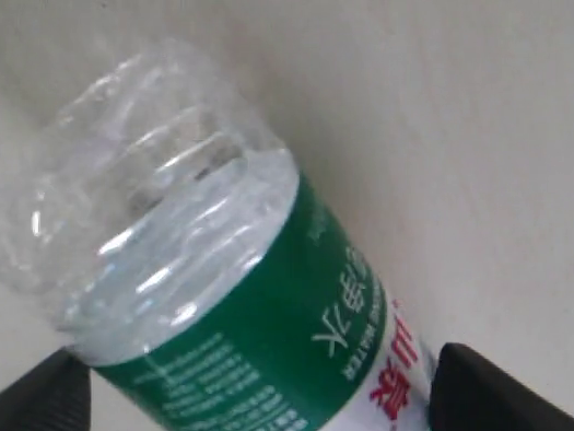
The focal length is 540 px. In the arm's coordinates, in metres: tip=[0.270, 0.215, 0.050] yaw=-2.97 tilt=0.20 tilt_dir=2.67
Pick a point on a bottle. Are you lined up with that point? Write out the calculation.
Bottle: pixel (165, 232)
Where the gripper would land: (262, 382)
Gap right in the image ≈ -0.019 m
Gap up in the image ≈ 0.042 m
Image right, in the arm's axes = (cos(yaw), sin(yaw)) = (cos(-2.97), sin(-2.97)) = (-0.985, -0.171)
Image up, in the arm's axes = (-sin(yaw), cos(yaw)) = (0.171, -0.985)
Move = gap right · image right + gap up · image up = -0.019 · (-0.985, -0.171) + 0.042 · (0.171, -0.985) = (0.026, -0.038) m
Goal = tip + move = (0.270, 0.215) + (0.026, -0.038) = (0.296, 0.177) m
Length of the move = √(0.026² + (-0.038)²) = 0.046 m
Lined up (within 0.02 m)? 0.046 ≥ 0.02, so no
